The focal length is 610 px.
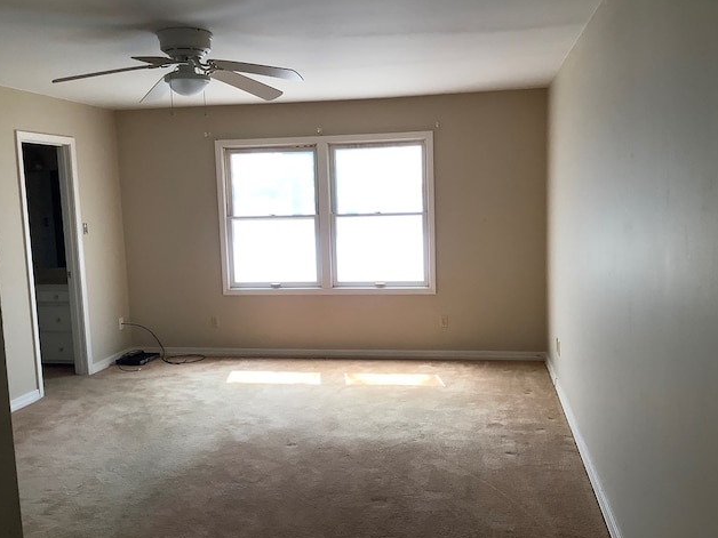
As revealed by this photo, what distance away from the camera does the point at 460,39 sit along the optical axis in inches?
144

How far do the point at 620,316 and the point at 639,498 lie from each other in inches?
28.4

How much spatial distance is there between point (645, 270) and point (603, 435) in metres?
1.16

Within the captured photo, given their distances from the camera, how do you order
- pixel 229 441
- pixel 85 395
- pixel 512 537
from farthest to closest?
pixel 85 395
pixel 229 441
pixel 512 537

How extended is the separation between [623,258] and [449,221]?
10.5 ft

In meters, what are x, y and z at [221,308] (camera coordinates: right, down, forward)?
(-1.38, 0.40, 6.10)

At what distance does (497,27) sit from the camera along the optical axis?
11.3 ft

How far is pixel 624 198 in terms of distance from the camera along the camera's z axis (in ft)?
8.06

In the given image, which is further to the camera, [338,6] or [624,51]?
[338,6]

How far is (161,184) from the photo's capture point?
606 cm

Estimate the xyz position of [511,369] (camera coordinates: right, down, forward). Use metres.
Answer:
(1.33, 0.88, 5.34)

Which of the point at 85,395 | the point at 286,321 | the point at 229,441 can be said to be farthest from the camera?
the point at 286,321

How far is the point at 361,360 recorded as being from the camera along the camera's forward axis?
5.80m

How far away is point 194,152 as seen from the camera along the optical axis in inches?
235

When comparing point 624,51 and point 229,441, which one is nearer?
point 624,51

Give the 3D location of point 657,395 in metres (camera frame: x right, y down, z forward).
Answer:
(0.98, 0.42, 2.00)

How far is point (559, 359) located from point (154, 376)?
3450mm

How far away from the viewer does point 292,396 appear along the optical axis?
473 centimetres

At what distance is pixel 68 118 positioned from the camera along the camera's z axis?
211 inches

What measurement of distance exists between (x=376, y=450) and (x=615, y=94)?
2.34 metres

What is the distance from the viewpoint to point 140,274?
20.4 feet

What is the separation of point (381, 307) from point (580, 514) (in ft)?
10.5

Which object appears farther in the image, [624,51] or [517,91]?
[517,91]
